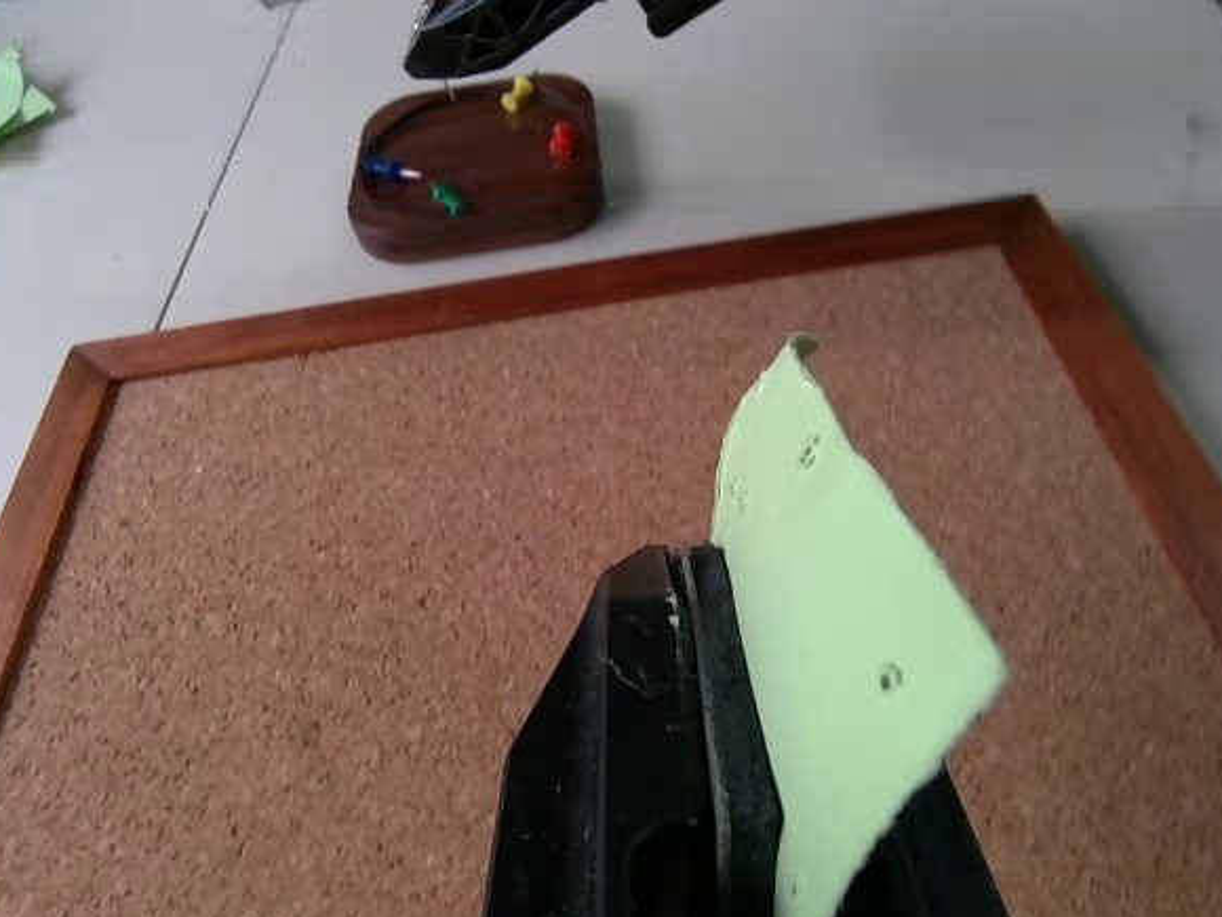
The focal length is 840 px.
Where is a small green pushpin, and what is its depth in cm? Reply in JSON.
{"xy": [441, 190], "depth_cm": 29.3}
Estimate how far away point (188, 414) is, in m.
0.245
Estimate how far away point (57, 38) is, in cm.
44.5
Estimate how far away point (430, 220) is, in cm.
28.7
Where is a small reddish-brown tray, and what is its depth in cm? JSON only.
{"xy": [470, 146], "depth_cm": 31.2}
